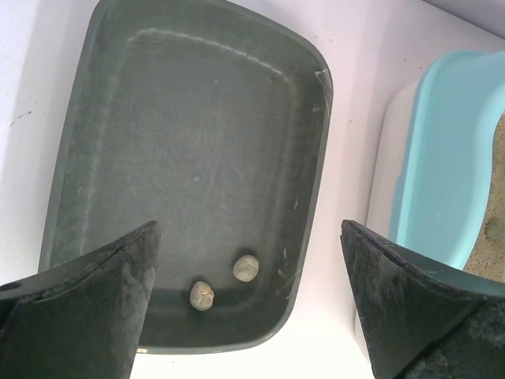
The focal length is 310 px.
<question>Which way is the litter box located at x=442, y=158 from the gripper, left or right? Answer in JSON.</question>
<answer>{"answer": "right"}</answer>
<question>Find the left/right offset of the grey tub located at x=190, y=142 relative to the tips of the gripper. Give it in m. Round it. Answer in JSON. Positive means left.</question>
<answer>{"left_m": 0.07}</answer>
